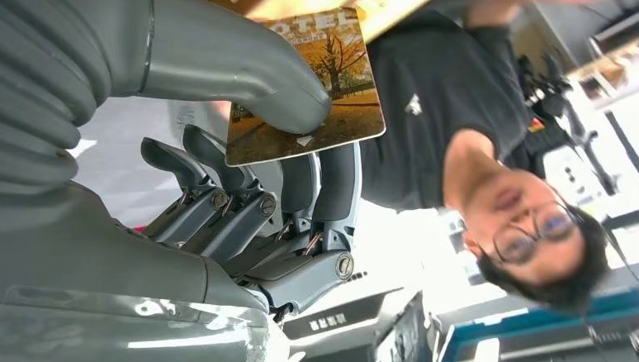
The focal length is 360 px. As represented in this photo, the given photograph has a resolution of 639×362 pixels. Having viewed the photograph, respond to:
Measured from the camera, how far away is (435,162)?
0.651 meters

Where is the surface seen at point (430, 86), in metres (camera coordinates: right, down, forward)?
(0.205, -0.174, 0.655)

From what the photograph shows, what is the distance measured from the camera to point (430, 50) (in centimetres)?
66.6

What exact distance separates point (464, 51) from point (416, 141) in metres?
0.204

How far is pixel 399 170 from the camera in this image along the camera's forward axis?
2.132ft

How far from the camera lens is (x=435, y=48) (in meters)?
0.668

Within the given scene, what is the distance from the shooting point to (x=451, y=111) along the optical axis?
2.148 feet

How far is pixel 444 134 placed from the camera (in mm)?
653

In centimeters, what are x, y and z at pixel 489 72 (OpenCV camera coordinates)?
(32.8, -20.9, 68.3)

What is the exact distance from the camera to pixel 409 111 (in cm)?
65.0

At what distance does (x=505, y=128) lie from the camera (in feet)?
2.250

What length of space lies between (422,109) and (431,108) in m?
0.017
